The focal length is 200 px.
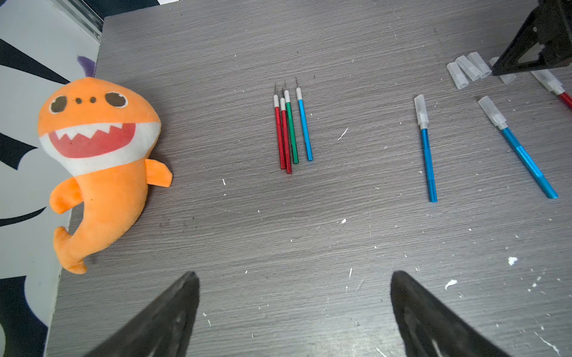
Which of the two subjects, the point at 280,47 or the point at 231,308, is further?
the point at 280,47

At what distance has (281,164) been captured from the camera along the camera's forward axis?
11.22 inches

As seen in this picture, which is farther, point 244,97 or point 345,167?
point 244,97

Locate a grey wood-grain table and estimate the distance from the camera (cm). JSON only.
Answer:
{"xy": [278, 247], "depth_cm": 26.0}

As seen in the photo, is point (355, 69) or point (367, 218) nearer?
point (367, 218)

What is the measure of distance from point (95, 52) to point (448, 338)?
26.93 inches

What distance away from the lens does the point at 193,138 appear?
1.045 feet

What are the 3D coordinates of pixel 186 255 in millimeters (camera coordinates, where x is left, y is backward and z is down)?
(141, -269, 106)

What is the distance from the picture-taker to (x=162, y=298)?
7.5 cm

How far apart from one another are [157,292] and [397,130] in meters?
0.39

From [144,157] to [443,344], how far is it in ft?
1.13

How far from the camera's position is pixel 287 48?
35.1 cm

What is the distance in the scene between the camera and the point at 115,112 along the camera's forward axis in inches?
9.89

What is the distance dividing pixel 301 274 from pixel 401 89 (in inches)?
11.34

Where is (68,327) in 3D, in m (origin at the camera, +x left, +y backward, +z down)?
(0.290, -0.260, 0.190)

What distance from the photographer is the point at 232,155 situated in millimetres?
303

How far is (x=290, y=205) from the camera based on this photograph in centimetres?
27.3

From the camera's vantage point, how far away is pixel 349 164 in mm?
281
